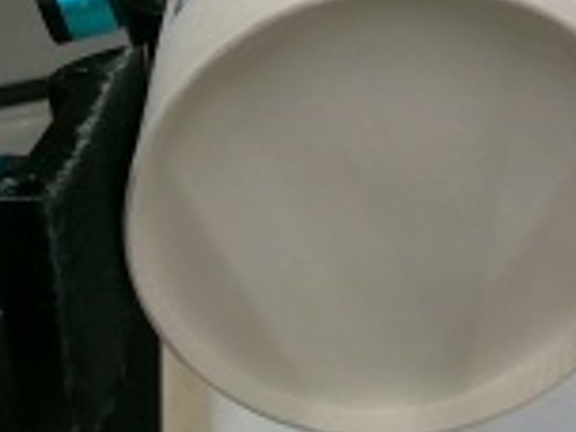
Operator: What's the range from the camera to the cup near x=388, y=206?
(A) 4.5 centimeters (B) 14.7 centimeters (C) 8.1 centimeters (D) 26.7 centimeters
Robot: (C) 8.1 centimeters
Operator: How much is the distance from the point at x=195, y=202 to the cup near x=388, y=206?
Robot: 1.9 centimeters
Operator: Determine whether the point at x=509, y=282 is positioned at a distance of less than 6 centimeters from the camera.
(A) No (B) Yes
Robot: (A) No
